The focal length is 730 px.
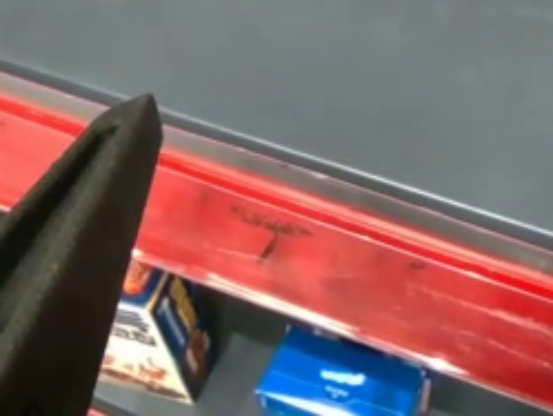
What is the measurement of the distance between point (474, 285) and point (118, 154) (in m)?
0.107

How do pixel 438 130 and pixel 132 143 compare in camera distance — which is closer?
pixel 132 143

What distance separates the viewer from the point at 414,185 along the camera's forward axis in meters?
0.182

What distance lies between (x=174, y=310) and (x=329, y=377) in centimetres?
10.8

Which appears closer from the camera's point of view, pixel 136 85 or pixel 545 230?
pixel 545 230

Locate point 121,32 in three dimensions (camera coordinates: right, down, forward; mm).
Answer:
(-46, -53, 224)

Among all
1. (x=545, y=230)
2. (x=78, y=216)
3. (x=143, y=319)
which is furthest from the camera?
(x=143, y=319)

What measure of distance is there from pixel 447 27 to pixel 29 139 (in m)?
0.127

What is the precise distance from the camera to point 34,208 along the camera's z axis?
0.098 metres

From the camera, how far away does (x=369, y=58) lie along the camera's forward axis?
0.683 ft

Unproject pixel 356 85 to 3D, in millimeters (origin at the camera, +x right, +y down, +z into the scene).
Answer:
(23, -35, 203)

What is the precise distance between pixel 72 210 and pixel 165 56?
0.126 m

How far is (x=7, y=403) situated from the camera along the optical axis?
78 millimetres

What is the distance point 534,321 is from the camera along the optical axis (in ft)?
0.588

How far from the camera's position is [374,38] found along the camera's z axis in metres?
0.213

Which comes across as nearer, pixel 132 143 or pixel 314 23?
pixel 132 143

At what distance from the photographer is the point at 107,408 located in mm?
548

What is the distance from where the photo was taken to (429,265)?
0.609ft

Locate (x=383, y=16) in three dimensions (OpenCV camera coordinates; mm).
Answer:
(33, -59, 218)

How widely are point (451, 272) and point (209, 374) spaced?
0.381 metres

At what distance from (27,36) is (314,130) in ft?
0.308

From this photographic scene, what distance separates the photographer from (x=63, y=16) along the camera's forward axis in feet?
0.755

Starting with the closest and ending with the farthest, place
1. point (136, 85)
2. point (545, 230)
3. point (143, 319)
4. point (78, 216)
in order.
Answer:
point (78, 216)
point (545, 230)
point (136, 85)
point (143, 319)
